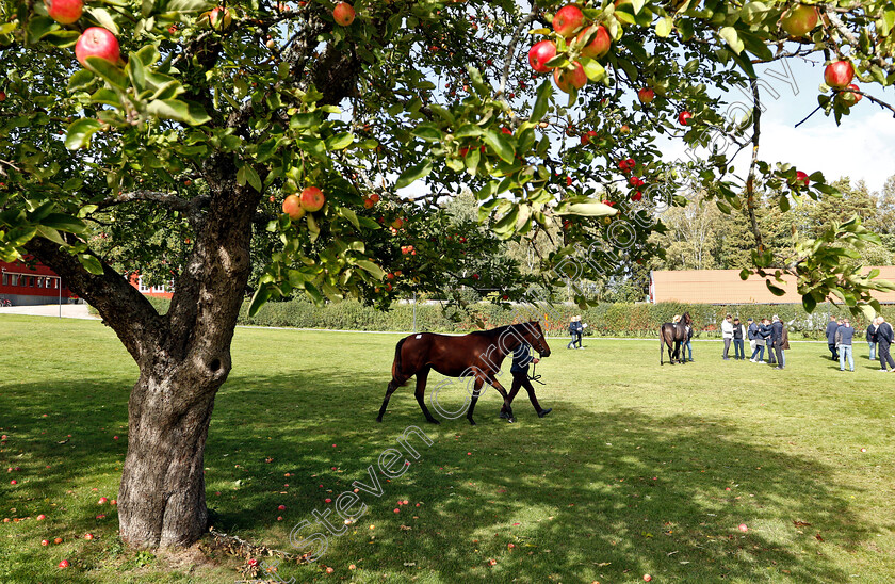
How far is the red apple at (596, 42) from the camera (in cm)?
180.6
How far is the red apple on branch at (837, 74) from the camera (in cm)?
239.3
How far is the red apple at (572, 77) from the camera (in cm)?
184.2
